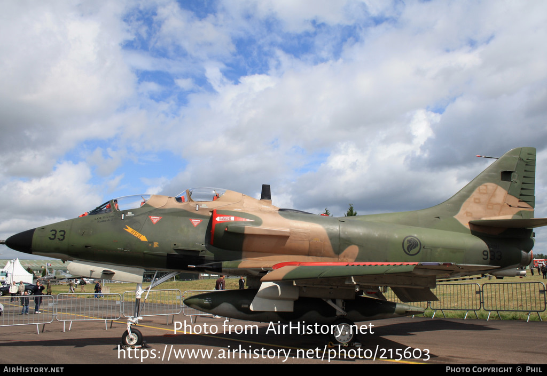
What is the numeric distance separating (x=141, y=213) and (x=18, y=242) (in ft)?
9.00

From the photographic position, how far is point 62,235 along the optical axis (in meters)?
8.63

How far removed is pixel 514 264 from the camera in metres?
10.3

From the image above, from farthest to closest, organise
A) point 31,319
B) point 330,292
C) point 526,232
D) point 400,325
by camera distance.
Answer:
point 31,319 → point 400,325 → point 526,232 → point 330,292

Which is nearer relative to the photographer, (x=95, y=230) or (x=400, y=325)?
(x=95, y=230)

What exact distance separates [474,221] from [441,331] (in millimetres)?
3570

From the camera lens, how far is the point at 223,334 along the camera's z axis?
10.9 metres

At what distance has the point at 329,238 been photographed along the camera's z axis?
9.23 meters

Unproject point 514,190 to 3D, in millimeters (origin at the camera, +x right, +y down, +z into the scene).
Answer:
(7228, 80, 11125)

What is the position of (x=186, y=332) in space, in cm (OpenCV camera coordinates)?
(-265, 441, 1133)

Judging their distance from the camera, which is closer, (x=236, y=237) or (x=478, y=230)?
(x=236, y=237)

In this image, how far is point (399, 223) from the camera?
34.3 ft

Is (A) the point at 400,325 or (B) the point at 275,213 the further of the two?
(A) the point at 400,325

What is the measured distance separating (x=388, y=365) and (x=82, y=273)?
23.5 feet

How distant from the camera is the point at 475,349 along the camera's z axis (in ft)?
27.5

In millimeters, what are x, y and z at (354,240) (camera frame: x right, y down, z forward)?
(2041, 1334, 9344)

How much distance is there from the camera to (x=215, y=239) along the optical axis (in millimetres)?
8875

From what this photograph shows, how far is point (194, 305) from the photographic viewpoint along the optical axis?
28.9 feet

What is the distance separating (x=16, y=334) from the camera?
11.6m

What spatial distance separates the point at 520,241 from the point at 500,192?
1505mm

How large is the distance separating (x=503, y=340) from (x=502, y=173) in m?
4.80

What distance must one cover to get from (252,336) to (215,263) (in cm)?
282

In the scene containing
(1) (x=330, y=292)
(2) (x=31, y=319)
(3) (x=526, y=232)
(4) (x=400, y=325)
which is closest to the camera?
(1) (x=330, y=292)
